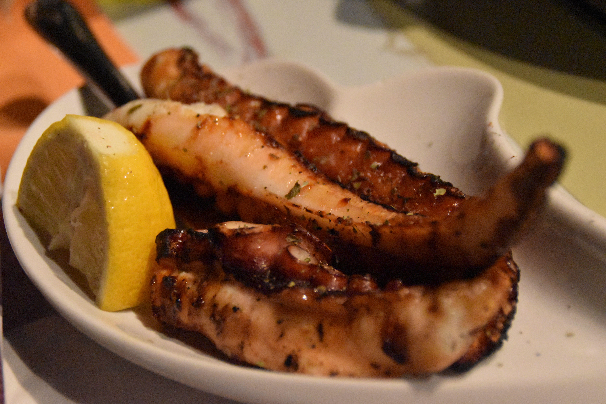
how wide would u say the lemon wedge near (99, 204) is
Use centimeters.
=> 3.7 cm
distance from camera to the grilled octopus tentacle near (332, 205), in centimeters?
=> 14.3 cm
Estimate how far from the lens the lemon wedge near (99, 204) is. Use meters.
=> 0.142 m
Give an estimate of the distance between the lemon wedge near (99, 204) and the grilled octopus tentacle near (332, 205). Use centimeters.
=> 6.2 cm
